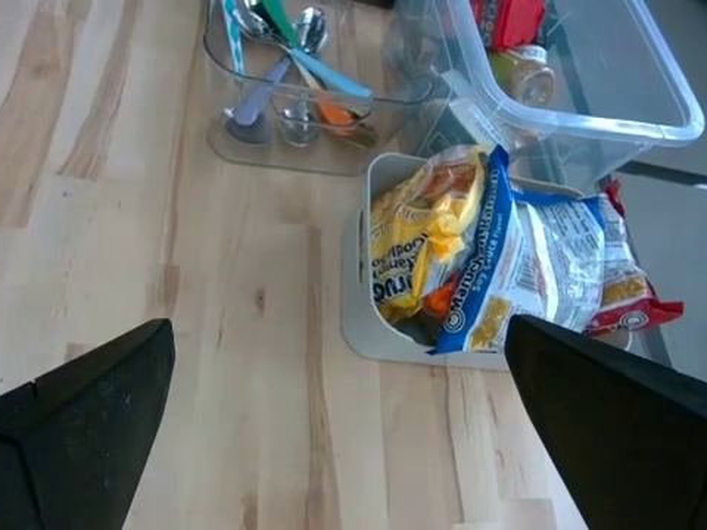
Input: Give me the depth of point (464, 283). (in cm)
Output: Approximately 30.9cm
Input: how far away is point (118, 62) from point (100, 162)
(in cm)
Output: Approximately 10.8cm
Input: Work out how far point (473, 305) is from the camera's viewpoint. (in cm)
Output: Approximately 30.3cm
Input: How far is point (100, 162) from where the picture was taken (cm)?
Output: Approximately 35.8cm
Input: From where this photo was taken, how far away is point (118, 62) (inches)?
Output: Approximately 15.8in
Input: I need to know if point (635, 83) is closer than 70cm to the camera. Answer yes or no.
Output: Yes
